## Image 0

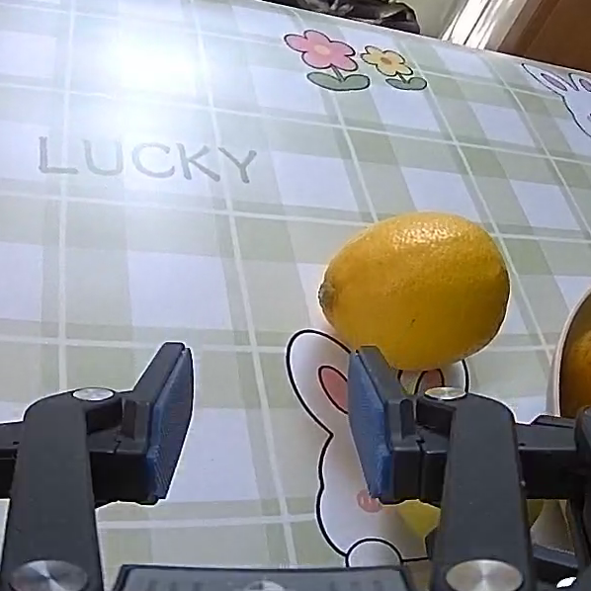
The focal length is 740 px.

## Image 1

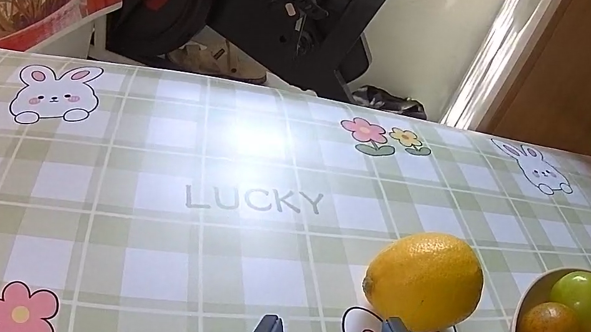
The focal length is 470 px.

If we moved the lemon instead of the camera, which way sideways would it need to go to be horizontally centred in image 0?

left

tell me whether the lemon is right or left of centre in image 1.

right

